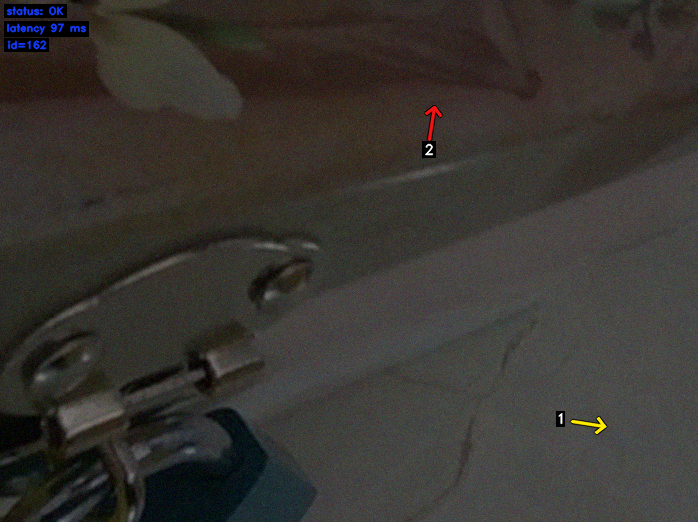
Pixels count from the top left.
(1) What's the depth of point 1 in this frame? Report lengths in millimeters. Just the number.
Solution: 182
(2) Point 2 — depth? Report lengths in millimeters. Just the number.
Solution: 72
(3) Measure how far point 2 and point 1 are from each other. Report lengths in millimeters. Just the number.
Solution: 124
